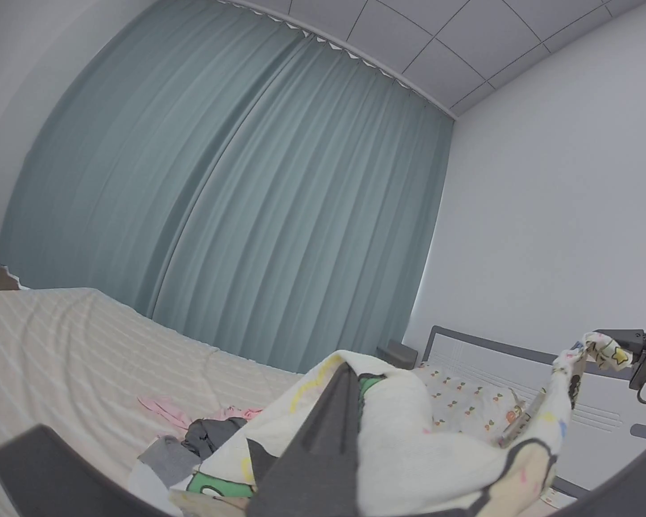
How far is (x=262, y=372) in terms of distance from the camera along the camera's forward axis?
3.352 feet

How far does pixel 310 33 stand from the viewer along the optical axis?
1.569 metres

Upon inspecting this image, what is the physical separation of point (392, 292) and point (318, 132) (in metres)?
1.295

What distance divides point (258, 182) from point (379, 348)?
1.431 m

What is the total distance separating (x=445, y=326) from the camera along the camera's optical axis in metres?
1.270

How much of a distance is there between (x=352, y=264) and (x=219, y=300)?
88.0 centimetres

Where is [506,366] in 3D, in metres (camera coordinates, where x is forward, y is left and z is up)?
(0.763, -0.776, -0.495)

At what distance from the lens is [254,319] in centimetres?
140.1

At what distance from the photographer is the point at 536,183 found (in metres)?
0.882

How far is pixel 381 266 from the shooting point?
163.7 cm

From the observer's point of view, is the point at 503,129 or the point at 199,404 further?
the point at 503,129

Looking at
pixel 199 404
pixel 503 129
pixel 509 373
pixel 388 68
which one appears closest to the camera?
pixel 199 404

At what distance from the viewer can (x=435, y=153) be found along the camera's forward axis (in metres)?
1.808

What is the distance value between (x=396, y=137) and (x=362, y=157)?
0.418 metres

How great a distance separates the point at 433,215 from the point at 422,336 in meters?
0.983

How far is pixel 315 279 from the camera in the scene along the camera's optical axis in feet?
4.950

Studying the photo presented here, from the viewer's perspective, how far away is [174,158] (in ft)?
4.264

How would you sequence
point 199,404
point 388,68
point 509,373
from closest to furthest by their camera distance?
point 199,404, point 509,373, point 388,68

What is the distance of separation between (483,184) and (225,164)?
5.698ft

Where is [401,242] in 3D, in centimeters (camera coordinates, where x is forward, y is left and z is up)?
(168.1, -59.0, 12.1)

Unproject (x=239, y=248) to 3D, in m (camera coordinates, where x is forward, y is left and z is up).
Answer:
(1.398, 0.509, 0.055)

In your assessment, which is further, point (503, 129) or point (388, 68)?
point (388, 68)

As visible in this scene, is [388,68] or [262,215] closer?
[262,215]
